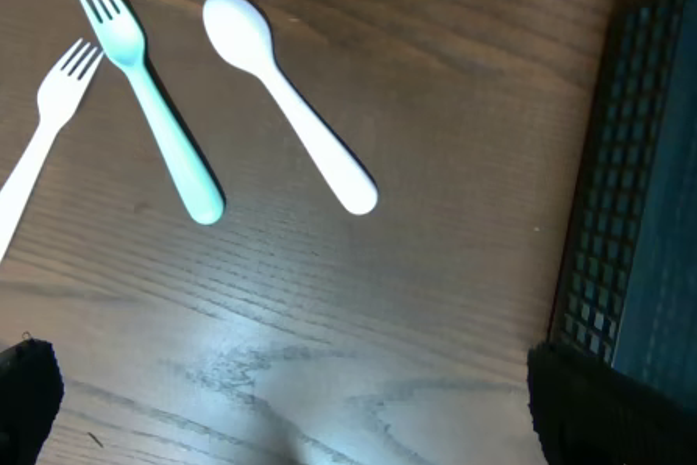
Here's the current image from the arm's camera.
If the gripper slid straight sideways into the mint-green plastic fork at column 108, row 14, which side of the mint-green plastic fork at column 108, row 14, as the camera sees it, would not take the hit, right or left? left
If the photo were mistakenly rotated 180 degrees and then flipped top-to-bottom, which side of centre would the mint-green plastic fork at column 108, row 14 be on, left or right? right
